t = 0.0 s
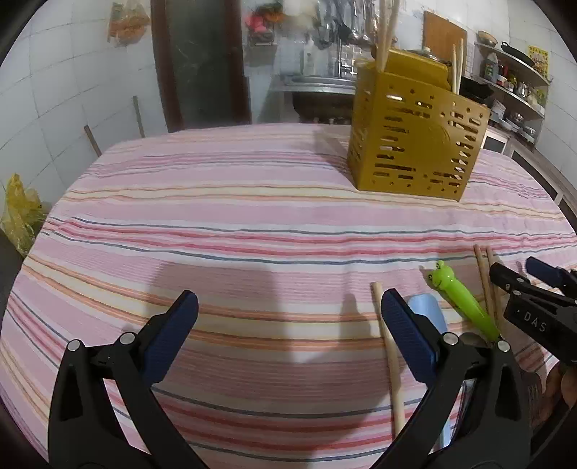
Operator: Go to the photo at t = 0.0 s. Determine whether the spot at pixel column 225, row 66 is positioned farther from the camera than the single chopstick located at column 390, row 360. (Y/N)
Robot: Y
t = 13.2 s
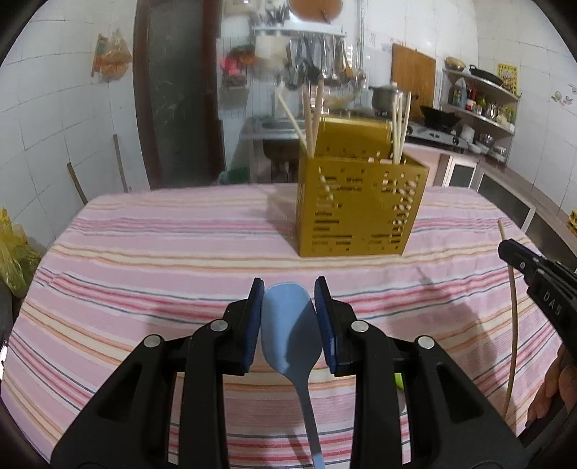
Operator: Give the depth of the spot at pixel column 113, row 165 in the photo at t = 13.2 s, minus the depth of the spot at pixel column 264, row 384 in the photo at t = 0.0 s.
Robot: 1159 millimetres
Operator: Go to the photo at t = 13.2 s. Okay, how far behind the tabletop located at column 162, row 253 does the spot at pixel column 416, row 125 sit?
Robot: 770 millimetres
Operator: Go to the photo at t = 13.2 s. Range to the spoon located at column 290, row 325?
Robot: 100 millimetres
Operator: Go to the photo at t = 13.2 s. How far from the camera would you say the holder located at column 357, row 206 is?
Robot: 244 millimetres
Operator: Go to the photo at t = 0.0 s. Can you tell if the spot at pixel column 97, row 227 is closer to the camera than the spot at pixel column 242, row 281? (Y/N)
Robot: N
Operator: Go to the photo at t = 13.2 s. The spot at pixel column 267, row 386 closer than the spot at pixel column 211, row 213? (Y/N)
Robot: Y
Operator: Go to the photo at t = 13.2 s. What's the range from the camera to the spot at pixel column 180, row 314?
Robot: 200 millimetres
